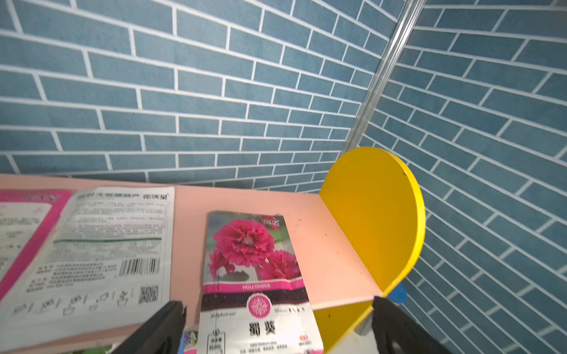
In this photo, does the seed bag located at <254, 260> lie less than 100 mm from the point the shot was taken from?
No.
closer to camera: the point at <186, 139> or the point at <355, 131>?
point at <186, 139>
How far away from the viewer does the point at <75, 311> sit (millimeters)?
160
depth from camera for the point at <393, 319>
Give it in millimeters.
75
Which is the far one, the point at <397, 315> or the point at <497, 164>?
point at <497, 164>
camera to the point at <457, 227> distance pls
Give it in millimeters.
508
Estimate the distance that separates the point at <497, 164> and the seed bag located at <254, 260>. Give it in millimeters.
567
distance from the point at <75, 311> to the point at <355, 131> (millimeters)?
741
